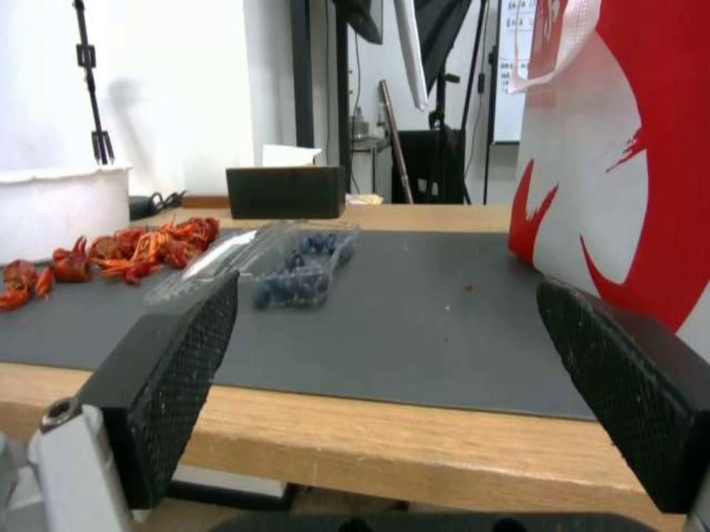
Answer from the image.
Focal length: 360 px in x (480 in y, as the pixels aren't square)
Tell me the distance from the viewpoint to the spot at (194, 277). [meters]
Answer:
0.386 meters.
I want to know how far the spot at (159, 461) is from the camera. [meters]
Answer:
Estimated at 0.075 meters.
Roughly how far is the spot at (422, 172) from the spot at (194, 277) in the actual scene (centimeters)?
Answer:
My estimate is 245.4 centimeters.
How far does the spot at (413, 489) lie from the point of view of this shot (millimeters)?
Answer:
The depth is 200 millimeters.
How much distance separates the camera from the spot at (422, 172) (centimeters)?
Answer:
It's roughly 268.3 centimeters from the lens.
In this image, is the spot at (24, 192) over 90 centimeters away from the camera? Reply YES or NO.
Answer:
NO
